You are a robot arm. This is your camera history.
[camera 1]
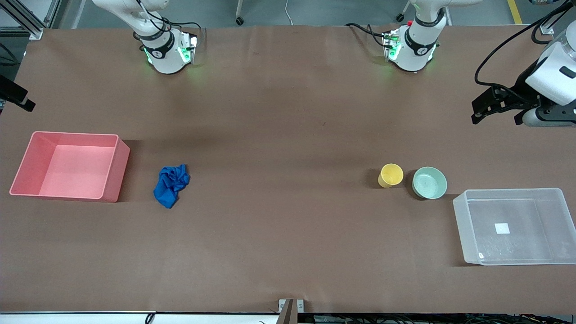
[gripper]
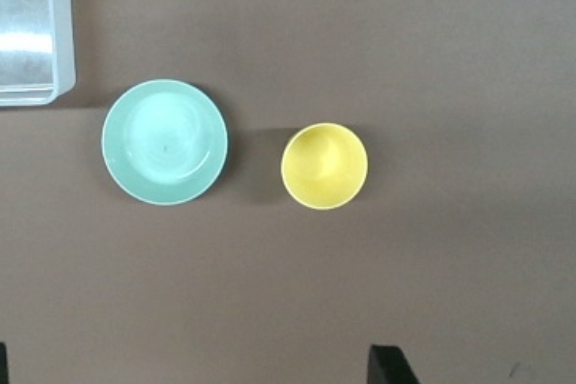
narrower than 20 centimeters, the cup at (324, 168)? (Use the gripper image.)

yep

